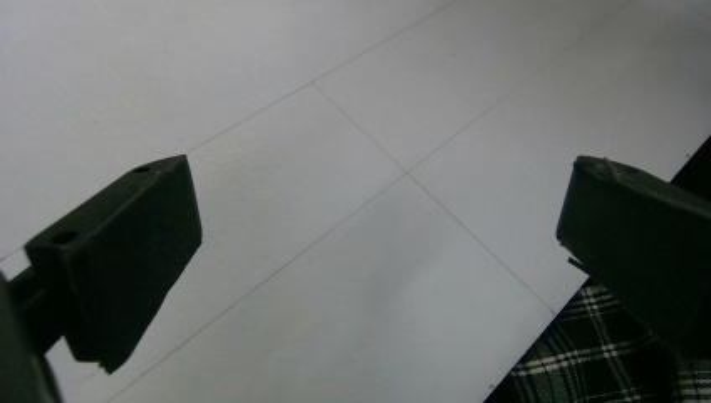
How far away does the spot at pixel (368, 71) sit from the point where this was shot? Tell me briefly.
Somewhere near 0.25 metres.
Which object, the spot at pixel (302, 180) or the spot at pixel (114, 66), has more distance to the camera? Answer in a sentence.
The more distant is the spot at pixel (114, 66).
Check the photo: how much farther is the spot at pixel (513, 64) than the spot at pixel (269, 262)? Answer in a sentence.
I'd say 0.08 metres.
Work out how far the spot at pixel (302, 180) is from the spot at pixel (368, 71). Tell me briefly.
0.10 metres
